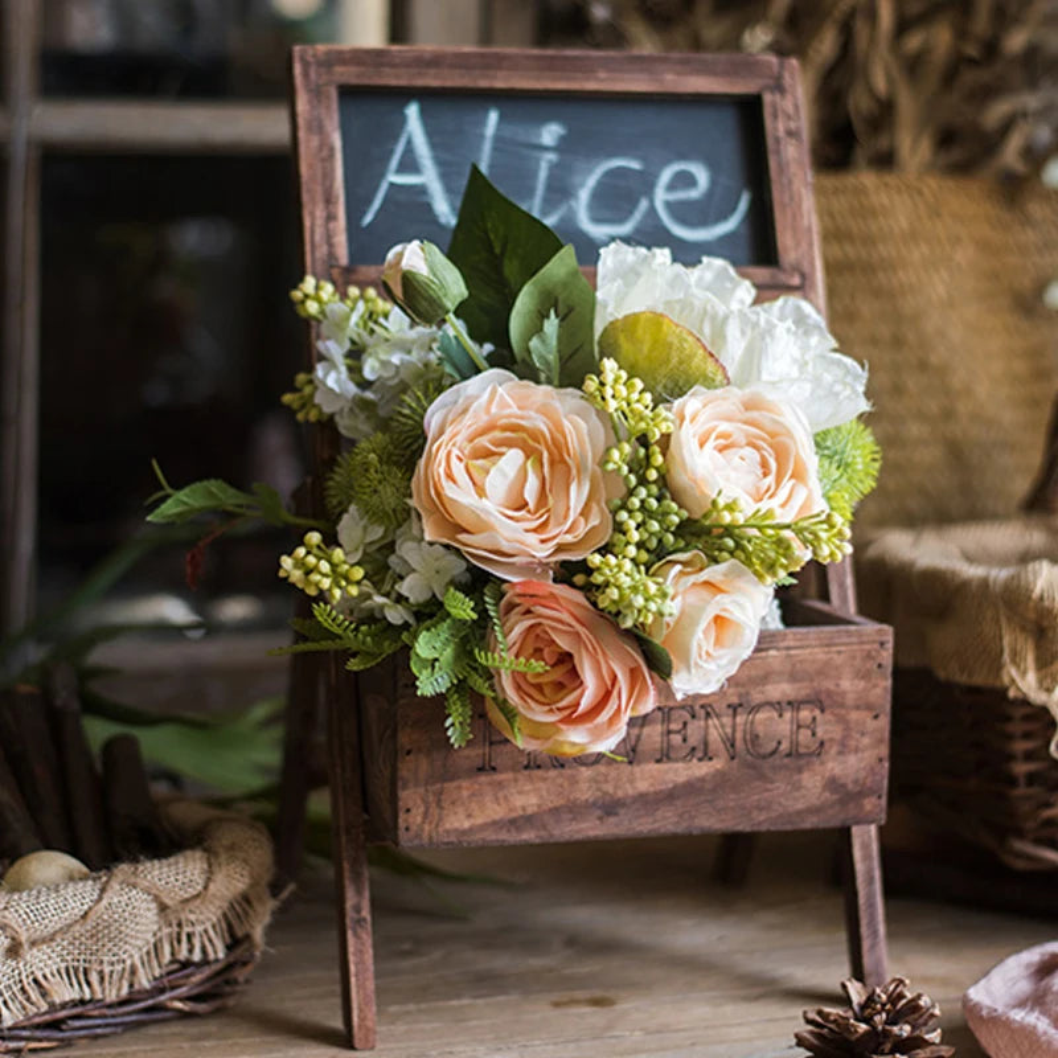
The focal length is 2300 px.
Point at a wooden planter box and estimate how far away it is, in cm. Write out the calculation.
Location: (671, 754)
Edges: (365, 794), (885, 722)
Size in the image = √((885 - 365)² + (794 - 722)²) = 525 px
True size ≈ 20.2 cm
Depth = focal length × true size / size in the image = 2300 × 20.2 / 525 = 88.5 cm
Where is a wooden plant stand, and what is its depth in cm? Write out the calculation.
Location: (684, 746)
Edges: (541, 56), (620, 833)
Size in the image = √((620 - 541)² + (833 - 56)²) = 781 px
True size ≈ 30.8 cm
Depth = focal length × true size / size in the image = 2300 × 30.8 / 781 = 90.7 cm
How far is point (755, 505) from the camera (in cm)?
82.1
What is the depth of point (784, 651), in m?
0.886
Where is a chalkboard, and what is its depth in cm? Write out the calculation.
Location: (556, 154)
Edges: (298, 138), (806, 169)
Size in the image = √((806 - 298)² + (169 - 138)²) = 509 px
True size ≈ 22.4 cm
Depth = focal length × true size / size in the image = 2300 × 22.4 / 509 = 101.2 cm
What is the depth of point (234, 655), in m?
1.301
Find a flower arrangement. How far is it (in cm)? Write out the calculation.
Location: (562, 476)
Edges: (155, 513), (874, 445)
Size in the image = √((874 - 155)² + (513 - 445)²) = 722 px
True size ≈ 26.2 cm
Depth = focal length × true size / size in the image = 2300 × 26.2 / 722 = 83.5 cm
